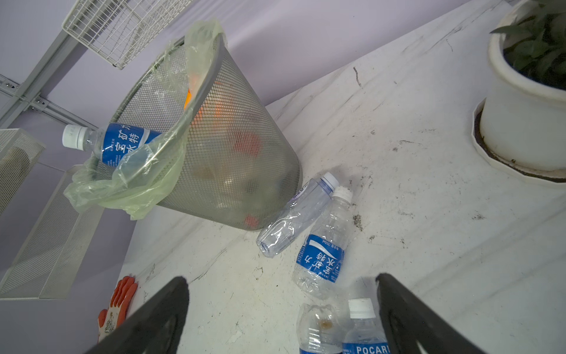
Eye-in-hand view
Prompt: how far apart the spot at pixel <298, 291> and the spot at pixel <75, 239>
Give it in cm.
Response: approximately 56.6 cm

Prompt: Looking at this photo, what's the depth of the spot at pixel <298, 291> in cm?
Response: approximately 34.5 cm

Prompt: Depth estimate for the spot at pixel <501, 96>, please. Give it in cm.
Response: approximately 22.3 cm

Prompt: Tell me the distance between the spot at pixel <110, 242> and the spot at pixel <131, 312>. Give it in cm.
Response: approximately 25.6 cm

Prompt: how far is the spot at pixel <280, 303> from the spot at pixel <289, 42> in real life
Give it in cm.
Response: approximately 53.7 cm

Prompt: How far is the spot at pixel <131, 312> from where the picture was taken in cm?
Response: approximately 53.5 cm

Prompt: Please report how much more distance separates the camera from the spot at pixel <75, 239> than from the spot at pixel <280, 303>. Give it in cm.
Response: approximately 14.8 cm

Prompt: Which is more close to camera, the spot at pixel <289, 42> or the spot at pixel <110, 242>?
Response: the spot at pixel <289, 42>

